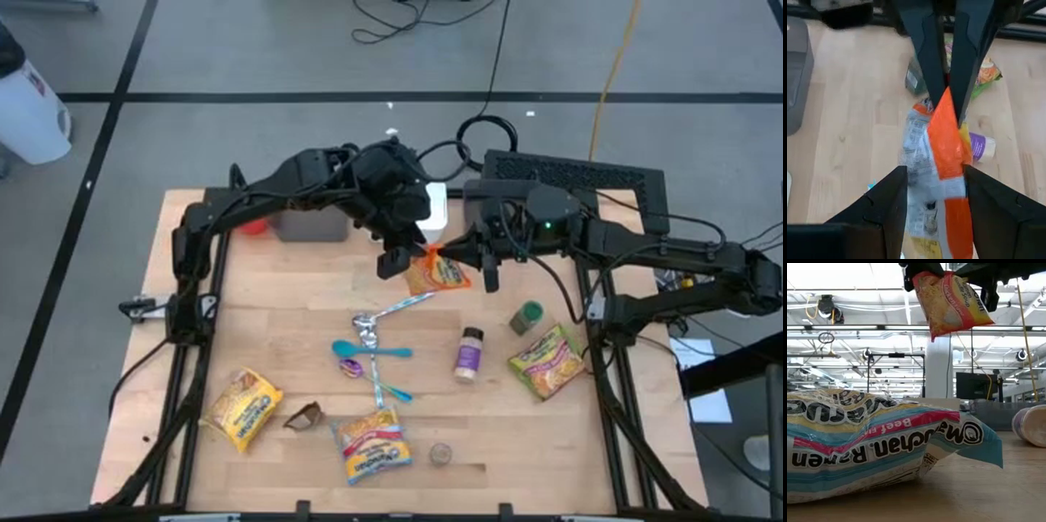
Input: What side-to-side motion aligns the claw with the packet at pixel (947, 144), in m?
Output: Right by 0.007 metres.
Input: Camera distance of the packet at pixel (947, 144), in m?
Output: ~0.105 metres.
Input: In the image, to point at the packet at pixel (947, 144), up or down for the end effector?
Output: Up.
